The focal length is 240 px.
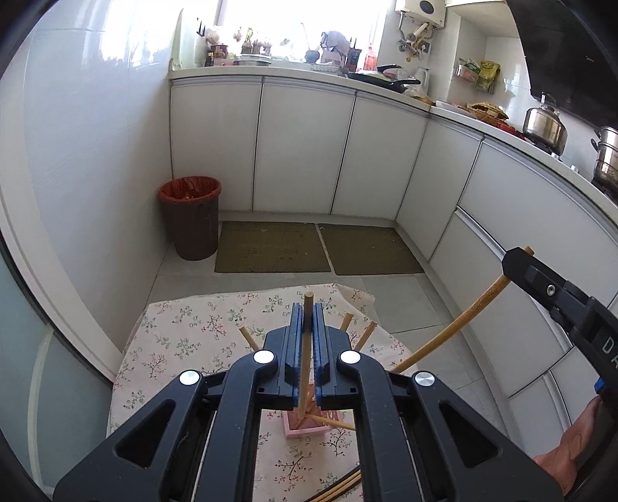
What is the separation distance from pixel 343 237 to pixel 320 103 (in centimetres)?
68.5

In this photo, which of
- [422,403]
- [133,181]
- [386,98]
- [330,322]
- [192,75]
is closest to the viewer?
[422,403]

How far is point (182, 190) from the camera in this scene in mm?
911

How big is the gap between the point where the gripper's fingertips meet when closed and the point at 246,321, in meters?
0.376

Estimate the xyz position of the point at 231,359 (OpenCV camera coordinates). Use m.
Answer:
(-0.144, 0.200, 0.398)

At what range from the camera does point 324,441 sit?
11.90 inches

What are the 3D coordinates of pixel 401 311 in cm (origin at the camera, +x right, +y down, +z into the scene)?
(38.1, 24.0, 90.5)

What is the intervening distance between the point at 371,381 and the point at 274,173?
42.61 inches

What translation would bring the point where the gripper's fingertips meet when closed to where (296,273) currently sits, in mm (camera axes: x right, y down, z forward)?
(-53, 54, 860)

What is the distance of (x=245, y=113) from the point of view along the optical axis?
84.8 cm

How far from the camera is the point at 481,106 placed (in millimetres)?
850

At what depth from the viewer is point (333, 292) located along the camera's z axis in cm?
55.8

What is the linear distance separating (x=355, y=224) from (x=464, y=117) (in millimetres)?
840

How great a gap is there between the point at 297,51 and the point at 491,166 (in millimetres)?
1314

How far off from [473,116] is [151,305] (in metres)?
1.626

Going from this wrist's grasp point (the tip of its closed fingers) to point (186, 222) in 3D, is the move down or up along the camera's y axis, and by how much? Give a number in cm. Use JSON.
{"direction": "up", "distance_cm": 14.9}

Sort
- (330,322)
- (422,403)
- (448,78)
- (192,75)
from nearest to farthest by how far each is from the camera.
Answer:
(422,403)
(330,322)
(192,75)
(448,78)

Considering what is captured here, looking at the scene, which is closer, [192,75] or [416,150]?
[192,75]

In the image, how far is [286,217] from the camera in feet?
4.078

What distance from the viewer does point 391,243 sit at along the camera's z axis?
1.280 metres

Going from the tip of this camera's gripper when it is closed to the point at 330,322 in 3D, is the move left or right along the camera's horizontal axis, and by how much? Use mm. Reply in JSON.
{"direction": "right", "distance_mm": 48}

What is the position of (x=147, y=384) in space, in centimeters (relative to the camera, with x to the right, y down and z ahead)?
(-29.7, 24.2, 31.4)

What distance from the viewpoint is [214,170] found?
3.234ft

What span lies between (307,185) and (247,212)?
33.0cm

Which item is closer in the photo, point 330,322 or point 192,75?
point 330,322

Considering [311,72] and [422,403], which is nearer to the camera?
[422,403]

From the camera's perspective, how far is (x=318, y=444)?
0.977 feet
